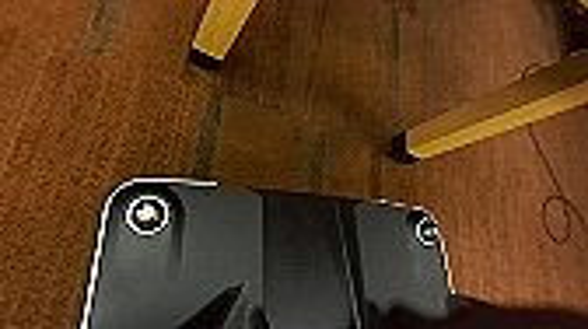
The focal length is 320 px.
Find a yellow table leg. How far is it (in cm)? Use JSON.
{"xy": [551, 92], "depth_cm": 72.0}
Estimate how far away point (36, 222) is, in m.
0.618
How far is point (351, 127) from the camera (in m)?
1.049
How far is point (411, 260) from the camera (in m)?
0.625
